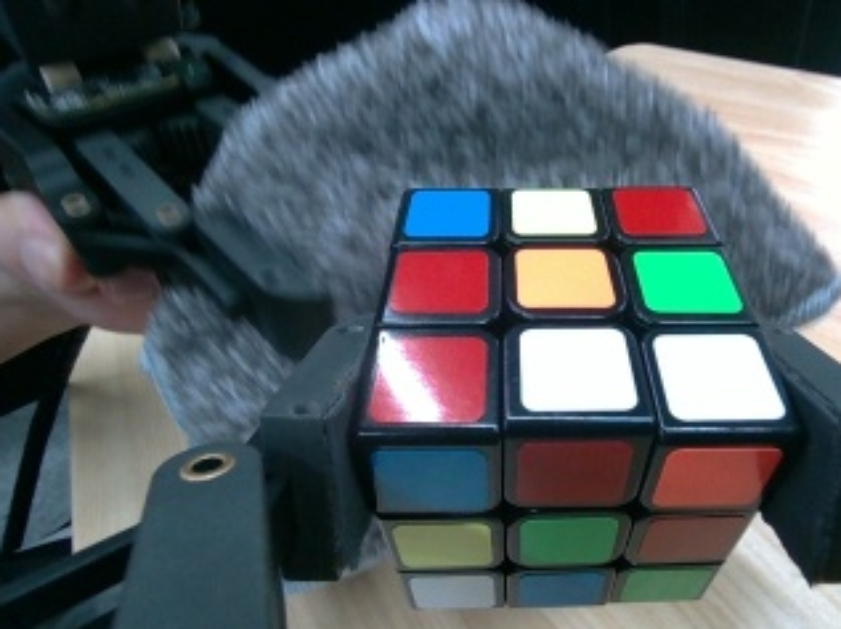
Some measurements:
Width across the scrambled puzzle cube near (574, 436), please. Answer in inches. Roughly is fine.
approximately 2 in
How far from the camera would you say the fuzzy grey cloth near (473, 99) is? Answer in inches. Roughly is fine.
approximately 5 in
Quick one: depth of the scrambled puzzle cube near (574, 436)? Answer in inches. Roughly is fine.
approximately 3 in
